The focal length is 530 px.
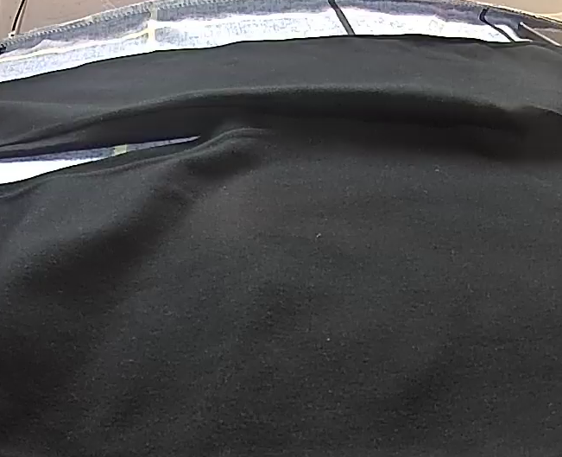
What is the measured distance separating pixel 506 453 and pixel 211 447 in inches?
2.61

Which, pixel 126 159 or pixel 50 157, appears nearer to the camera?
pixel 126 159

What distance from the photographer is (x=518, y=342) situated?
12.9cm

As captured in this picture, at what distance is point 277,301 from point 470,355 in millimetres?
52

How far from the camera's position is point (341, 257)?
156mm

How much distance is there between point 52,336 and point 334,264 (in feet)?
0.26

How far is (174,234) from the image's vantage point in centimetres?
16.5

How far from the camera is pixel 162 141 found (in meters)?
0.23

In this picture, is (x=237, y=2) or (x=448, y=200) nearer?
(x=448, y=200)

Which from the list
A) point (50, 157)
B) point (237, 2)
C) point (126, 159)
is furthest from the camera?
point (237, 2)

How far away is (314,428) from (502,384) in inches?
1.92

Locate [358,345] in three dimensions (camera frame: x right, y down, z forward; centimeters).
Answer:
(1.9, 2.8, 12.8)

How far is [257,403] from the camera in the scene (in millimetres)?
116

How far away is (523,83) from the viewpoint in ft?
0.99

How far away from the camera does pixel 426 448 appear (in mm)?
106

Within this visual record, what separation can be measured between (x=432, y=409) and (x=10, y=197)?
16.7cm

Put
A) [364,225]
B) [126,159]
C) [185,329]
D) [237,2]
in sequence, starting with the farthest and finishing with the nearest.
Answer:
[237,2]
[126,159]
[364,225]
[185,329]

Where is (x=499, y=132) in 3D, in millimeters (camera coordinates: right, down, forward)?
(95, -47, 222)

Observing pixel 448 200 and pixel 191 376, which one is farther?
pixel 448 200

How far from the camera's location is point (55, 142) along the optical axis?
0.24 meters

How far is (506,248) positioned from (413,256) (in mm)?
34

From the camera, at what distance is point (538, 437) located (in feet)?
0.35

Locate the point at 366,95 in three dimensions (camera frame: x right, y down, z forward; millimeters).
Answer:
(35, -58, 222)
